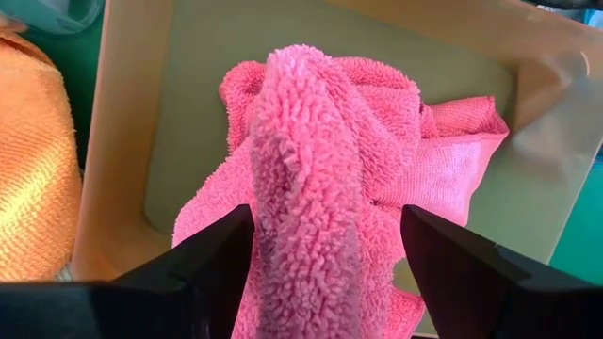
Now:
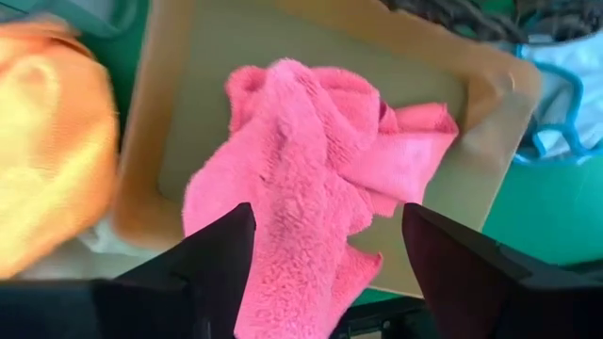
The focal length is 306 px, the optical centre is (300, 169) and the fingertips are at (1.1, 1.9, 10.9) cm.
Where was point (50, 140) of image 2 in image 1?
out of view
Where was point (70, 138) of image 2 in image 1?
[10, 167]
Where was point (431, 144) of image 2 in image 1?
[480, 149]
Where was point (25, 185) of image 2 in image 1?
out of view
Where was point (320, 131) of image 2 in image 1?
[349, 142]
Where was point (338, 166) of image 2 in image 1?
[375, 189]
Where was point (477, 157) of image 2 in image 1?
[536, 164]
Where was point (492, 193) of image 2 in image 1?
[564, 210]
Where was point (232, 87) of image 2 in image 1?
[227, 89]
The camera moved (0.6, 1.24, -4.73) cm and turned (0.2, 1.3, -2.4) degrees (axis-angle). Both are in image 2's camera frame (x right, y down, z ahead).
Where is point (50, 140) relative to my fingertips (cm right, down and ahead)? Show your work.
In image 1: out of view, so can't triangulate
Depth ≈ 16.3 cm
Right of the camera ≈ -13.5 cm
Down from the camera ≈ -1.5 cm
From the fingertips = (right, down, depth) - fingertips = (-13.5, -1.5, 16.3) - (1.1, 1.9, 10.9) = (-14.6, -3.4, 5.4) cm
Between the fingers? no
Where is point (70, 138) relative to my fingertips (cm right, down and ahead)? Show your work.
In image 1: (10, 167)
Lens distortion: small
Without the rotation = (10, 167) rotated by (-0.2, -1.3, 2.4) degrees = (-3, 155)
Disparity in x = -3 - 70 = -73 px
Pixels from centre = -3 - 300 = -303 px
Depth = (focal length · move right - pixels from centre · move ahead) / disparity = (306 · 0.6 - (-303) · (-4.73)) / (-73) = (183.6 - 1433.19) / (-73) = -1249.59 / (-73) = 17.1 cm
Right of the camera ≈ -13.0 cm
Down from the camera ≈ -1.7 cm
From the fingertips = (right, down, depth) - fingertips = (-13.0, -1.7, 17.1) - (1.1, 1.9, 10.9) = (-14.1, -3.6, 6.2) cm
Between the fingers? no
